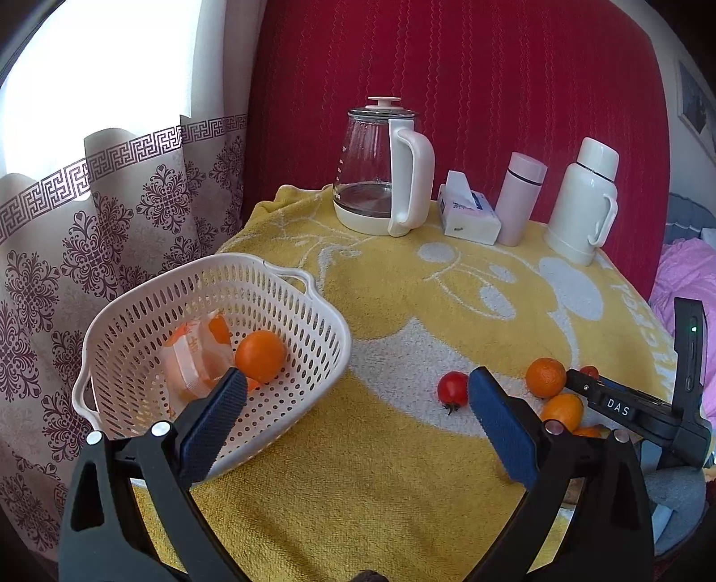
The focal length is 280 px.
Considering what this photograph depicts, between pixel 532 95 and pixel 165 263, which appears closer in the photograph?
pixel 165 263

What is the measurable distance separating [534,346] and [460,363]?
0.101 meters

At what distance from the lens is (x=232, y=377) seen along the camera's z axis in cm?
9.7

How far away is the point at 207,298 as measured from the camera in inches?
8.67

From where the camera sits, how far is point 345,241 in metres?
0.381

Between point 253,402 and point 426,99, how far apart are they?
33.05 inches

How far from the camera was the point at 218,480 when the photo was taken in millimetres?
129

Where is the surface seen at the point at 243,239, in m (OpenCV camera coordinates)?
(-0.148, -0.071, 0.339)

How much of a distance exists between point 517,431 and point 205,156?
29.38 inches

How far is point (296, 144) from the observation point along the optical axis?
75.0 centimetres

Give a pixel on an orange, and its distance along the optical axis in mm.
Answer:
[261, 355], 190 mm

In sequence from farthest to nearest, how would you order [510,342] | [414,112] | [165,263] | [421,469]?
1. [165,263]
2. [414,112]
3. [510,342]
4. [421,469]

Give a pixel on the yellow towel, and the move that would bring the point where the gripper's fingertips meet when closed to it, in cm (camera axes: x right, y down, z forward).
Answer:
[402, 492], offset (3.1, 9.6, 1.4)

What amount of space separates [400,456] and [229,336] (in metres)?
0.153

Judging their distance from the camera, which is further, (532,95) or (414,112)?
(532,95)

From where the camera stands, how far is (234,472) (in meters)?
0.137

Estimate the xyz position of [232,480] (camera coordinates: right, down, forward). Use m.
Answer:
(-0.078, 0.119, 0.132)

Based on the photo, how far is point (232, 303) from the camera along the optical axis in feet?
0.759

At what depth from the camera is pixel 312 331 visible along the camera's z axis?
190 mm
